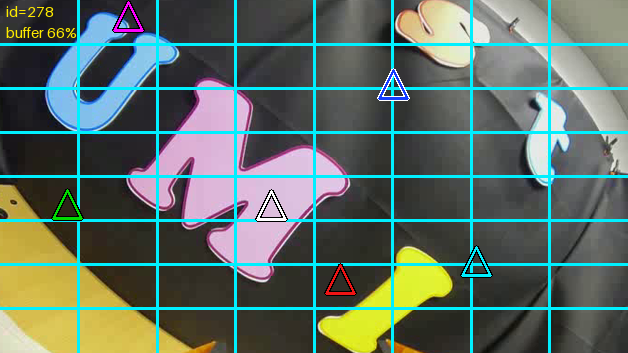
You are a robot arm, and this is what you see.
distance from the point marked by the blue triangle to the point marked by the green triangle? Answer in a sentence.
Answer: My estimate is 843 mm.
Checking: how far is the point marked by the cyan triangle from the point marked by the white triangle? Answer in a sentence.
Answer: It comes to 472 mm.
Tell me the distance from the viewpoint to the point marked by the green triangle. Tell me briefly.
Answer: 572 mm or so.
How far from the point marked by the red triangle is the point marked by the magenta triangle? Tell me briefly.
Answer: Roughly 884 mm in a straight line.
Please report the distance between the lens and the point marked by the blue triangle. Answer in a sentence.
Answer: I'd estimate 577 mm.
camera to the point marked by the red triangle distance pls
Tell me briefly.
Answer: 574 mm, roughly.
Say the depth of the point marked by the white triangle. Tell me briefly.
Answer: Roughly 566 mm from the viewpoint.
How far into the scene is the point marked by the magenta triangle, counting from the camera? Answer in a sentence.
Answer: The depth is 545 mm.
